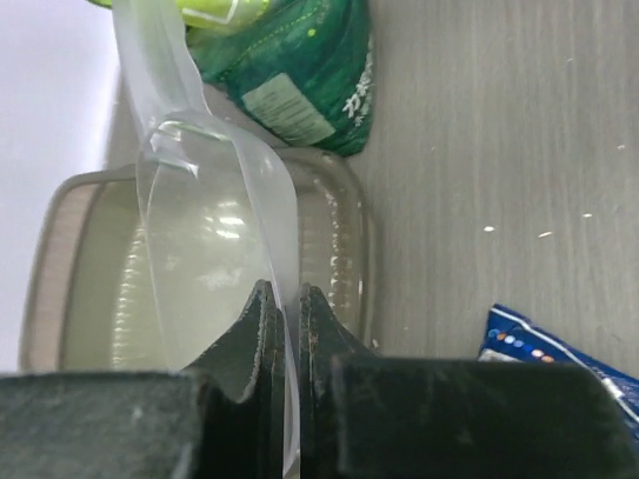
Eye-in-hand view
Q: Which is closer to the camera if you compare pixel (500, 57) and pixel (124, 353)?
Options: pixel (124, 353) | pixel (500, 57)
A: pixel (500, 57)
Q: What is the depth separation between pixel (428, 230) and pixel (60, 319), the farther of the two?
Options: 9 inches | 5 inches
A: 5 inches
Q: Please report the distance between the lens and pixel (476, 144).
Options: 29 inches | 14 inches
A: 14 inches
